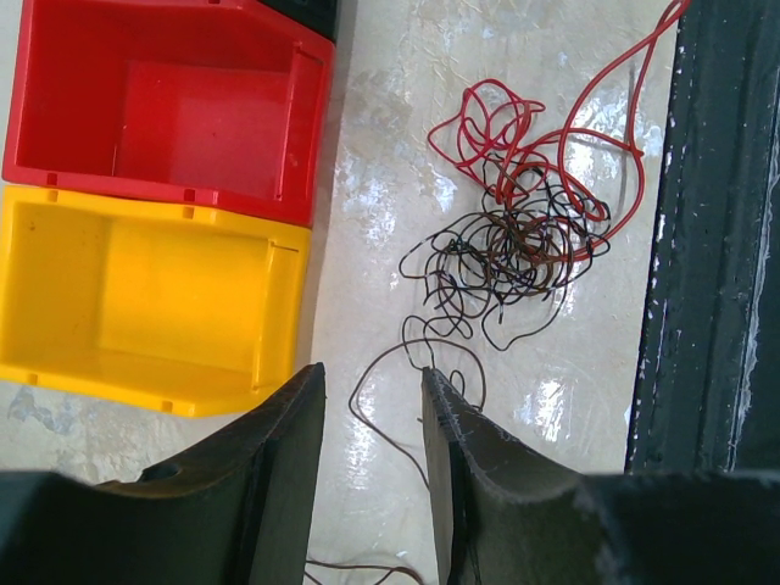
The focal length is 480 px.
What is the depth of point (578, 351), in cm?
31.9
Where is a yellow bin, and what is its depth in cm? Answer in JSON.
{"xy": [150, 305], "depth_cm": 35.5}
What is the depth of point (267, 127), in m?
0.34
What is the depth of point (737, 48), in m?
0.30
